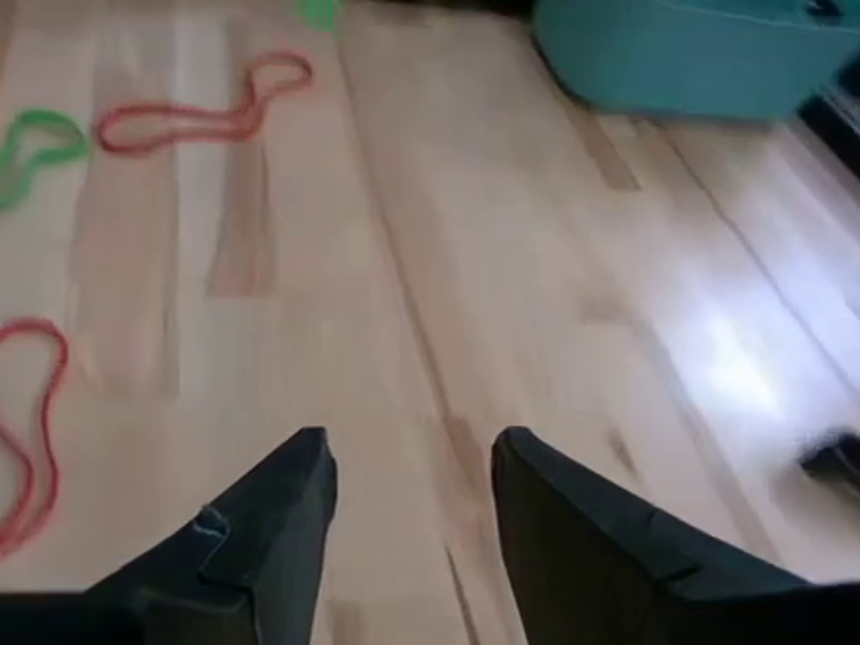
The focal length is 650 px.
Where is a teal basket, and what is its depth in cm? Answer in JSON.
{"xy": [705, 58], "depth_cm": 38.7}
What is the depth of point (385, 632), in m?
0.200
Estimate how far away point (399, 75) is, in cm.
40.1
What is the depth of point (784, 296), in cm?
34.2
